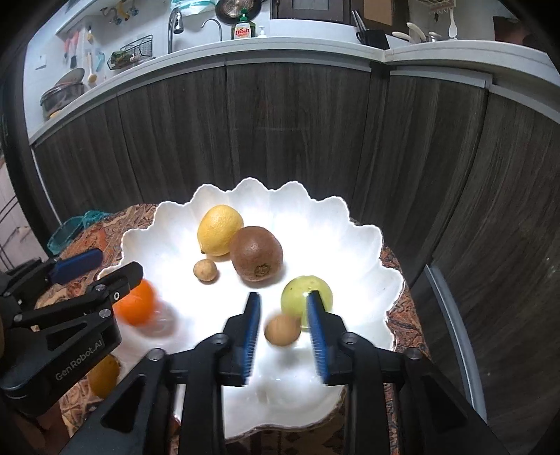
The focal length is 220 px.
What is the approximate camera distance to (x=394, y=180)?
0.471 m

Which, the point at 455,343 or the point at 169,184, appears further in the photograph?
the point at 169,184

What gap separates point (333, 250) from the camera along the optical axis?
0.236 metres

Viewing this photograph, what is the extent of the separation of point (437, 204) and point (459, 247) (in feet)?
0.300

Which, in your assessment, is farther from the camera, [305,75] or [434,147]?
[305,75]

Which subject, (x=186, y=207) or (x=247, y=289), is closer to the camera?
(x=247, y=289)

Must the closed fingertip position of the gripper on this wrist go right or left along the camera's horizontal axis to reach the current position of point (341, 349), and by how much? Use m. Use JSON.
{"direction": "right", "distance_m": 0.021}

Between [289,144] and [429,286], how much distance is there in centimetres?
51.4

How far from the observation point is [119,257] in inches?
10.21

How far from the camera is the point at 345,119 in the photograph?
525 millimetres

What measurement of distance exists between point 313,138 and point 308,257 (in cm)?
45.5

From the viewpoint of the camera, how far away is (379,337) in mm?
131

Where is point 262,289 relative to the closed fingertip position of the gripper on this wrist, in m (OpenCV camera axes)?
(-0.023, 0.016, 0.097)

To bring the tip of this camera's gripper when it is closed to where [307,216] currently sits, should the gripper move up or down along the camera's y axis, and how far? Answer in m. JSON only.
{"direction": "up", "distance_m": 0.066}

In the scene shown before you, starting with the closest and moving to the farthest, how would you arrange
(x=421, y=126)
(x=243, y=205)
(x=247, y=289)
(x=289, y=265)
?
1. (x=247, y=289)
2. (x=289, y=265)
3. (x=243, y=205)
4. (x=421, y=126)

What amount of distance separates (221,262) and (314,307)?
174 millimetres

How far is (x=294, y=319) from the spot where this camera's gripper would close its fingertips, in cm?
3.5

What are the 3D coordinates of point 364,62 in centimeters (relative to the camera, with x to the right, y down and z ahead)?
(21.9, -47.9, 40.2)

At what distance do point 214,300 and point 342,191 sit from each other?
58.6cm

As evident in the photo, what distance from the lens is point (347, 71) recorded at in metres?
0.427

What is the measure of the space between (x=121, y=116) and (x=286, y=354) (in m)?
0.820

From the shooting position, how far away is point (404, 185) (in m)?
0.422

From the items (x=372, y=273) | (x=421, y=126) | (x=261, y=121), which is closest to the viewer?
(x=372, y=273)

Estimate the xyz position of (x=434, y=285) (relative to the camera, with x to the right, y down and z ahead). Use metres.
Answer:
(0.271, 0.080, 0.314)

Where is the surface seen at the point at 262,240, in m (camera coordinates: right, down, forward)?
(-0.020, -0.001, 0.211)

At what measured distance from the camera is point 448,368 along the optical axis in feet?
0.748

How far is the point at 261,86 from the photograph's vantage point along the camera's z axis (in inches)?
18.50
